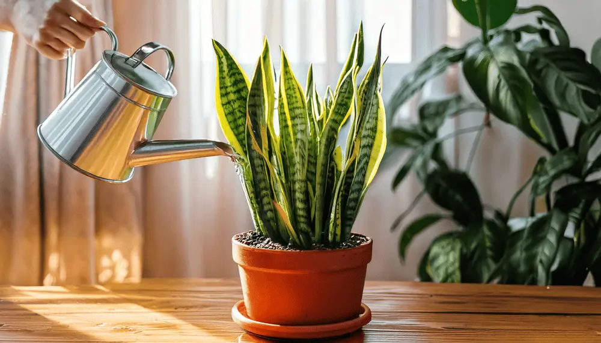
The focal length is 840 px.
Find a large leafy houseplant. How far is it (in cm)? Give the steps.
Location: (302, 183)
Endpoints: (283, 51), (305, 322)
Size in the image = √((305 - 283)² + (322 - 51)²) = 272 px
Real size ≈ 37.9 cm
Distance from the camera = focal length × real size / size in the image = 840 × 37.9 / 272 = 117.0 cm
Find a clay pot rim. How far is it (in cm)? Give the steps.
Location: (302, 251)
Endpoints: (232, 243), (372, 243)
Size in the image = 372 - 232 = 140 px
Real size ≈ 19.3 cm
Distance from the camera = focal length × real size / size in the image = 840 × 19.3 / 140 = 115.8 cm
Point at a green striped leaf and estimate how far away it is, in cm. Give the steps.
Location: (365, 140)
Endpoints: (349, 233), (380, 33)
Size in the image = √((380 - 349)² + (233 - 33)²) = 202 px
Real size ≈ 27.8 cm
Distance from the camera = focal length × real size / size in the image = 840 × 27.8 / 202 = 115.6 cm
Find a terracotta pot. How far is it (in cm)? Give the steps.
Location: (302, 283)
Endpoints: (241, 283), (364, 284)
Size in the image = √((364 - 241)² + (284 - 283)²) = 123 px
Real size ≈ 16.6 cm
Distance from the camera = focal length × real size / size in the image = 840 × 16.6 / 123 = 113.4 cm
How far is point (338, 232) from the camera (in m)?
1.177
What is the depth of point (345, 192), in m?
1.173
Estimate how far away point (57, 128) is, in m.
1.056
